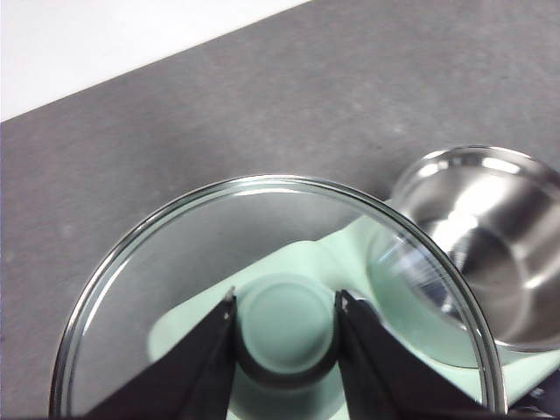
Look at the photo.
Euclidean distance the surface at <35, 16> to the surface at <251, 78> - 25.6 centimetres
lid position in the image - <280, 290>
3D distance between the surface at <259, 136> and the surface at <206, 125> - 7.1 centimetres
